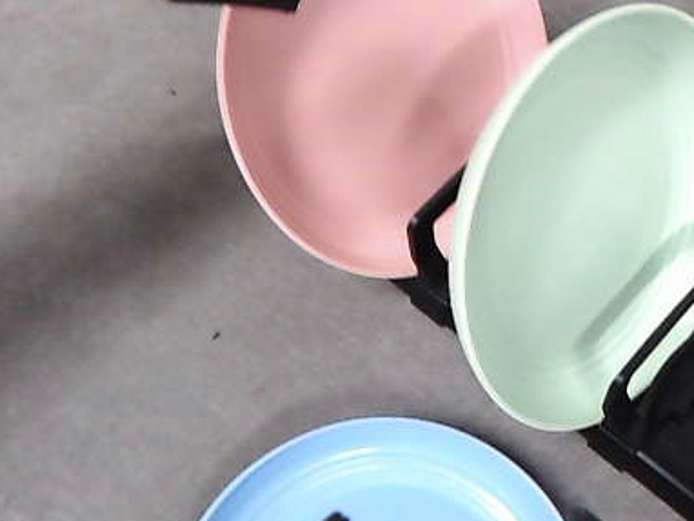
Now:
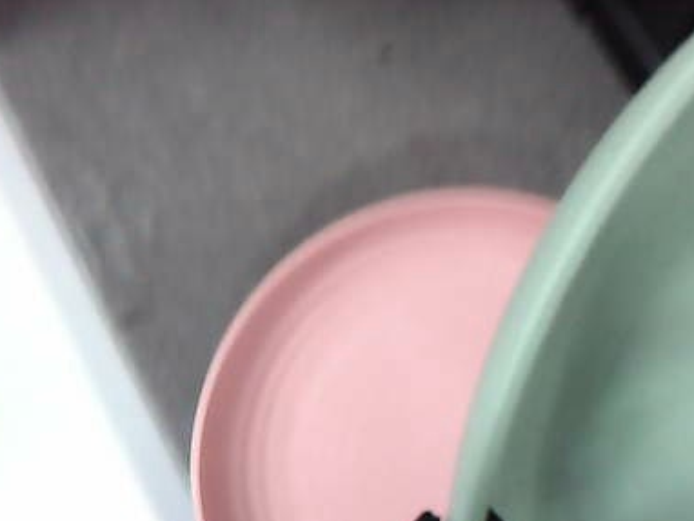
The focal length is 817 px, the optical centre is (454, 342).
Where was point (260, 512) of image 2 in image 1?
out of view
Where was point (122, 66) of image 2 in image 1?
[18, 420]
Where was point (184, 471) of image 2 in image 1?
out of view
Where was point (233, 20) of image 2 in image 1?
[94, 354]
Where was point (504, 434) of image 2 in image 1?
moved
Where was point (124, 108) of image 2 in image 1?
[28, 451]
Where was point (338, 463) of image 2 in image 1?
out of view
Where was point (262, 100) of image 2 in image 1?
[133, 406]
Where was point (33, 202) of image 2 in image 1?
out of view
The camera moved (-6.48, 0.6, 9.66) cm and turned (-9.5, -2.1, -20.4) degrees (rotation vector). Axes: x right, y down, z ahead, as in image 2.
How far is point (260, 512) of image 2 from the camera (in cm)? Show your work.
In image 1: out of view, so can't triangulate
Depth by eye: about 30.3 cm
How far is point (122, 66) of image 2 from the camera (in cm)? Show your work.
In image 1: (18, 420)
Lens distortion: small
Without the rotation = (18, 420) rotated by (9.5, 2.1, 20.4) degrees = (74, 136)
Parallax in y = 136 - 66 = 70 px
Pixels from centre = 136 - 342 = -206 px
Depth = (focal length * move down - pixels from centre * move ahead) / parallax = (817 * 0.6 - (-206) * 9.66) / 70 = (490.2 - (-1989.96)) / 70 = 2480.16 / 70 = 35.4 cm
